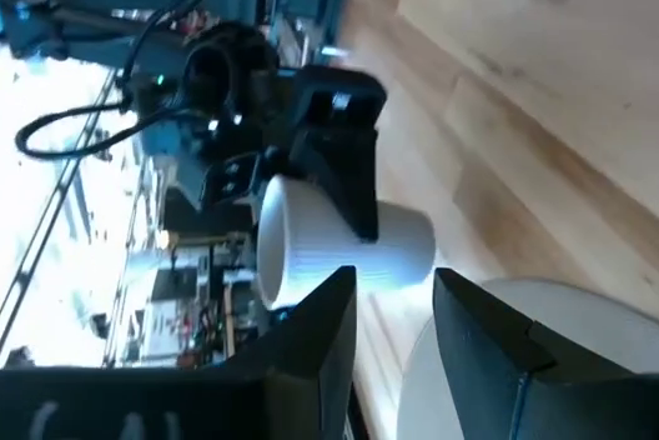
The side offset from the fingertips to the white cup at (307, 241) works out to 4.4 centimeters left.
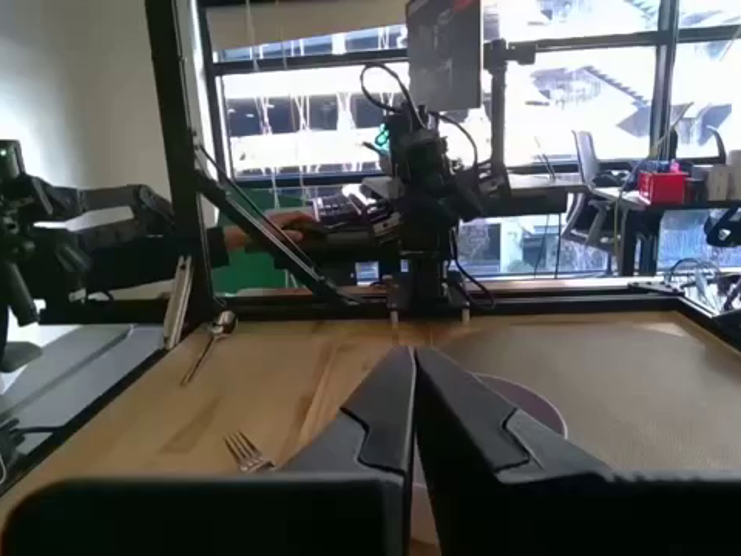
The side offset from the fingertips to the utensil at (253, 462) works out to 11.0 centimeters left.
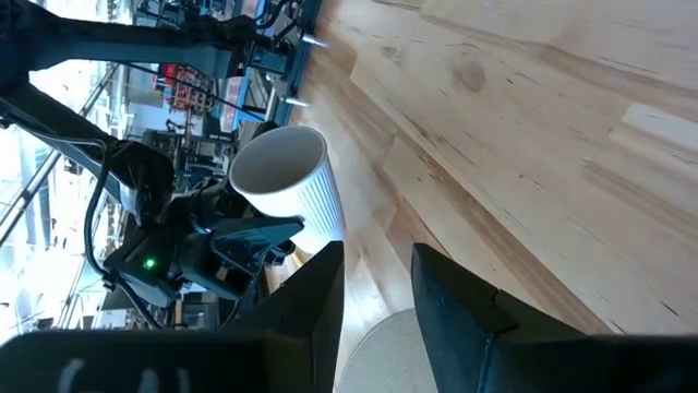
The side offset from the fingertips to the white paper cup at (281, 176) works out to 7.5 centimeters left.
